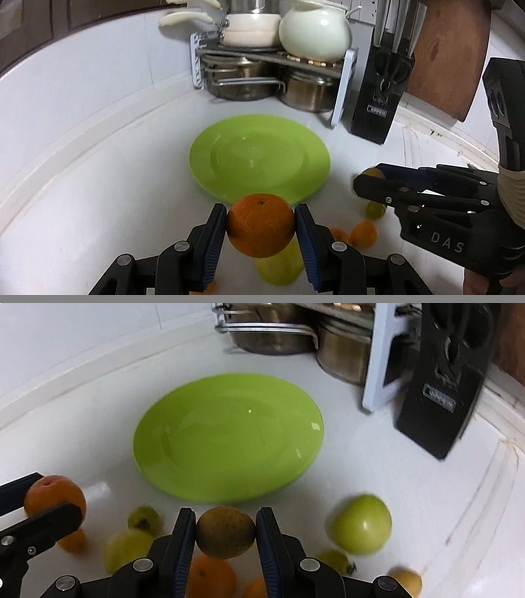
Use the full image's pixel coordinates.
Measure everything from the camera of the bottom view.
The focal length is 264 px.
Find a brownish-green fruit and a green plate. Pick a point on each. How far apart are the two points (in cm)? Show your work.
Brownish-green fruit: at (225, 532), depth: about 10.9 cm
Green plate: at (228, 436), depth: about 30.5 cm
Difference across the image: about 4.6 cm
Depth difference = 30.5 - 10.9 = 19.6 cm
Total distance = sqrt(difference across the image^2 + depth difference^2) = sqrt(4.6^2 + 19.6^2) = 20.1 cm
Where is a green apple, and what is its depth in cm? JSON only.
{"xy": [361, 524], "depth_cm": 16.4}
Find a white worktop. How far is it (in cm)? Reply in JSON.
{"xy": [436, 535], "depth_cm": 17.7}
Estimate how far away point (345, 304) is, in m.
0.263
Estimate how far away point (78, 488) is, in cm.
13.8
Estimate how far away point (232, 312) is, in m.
0.393
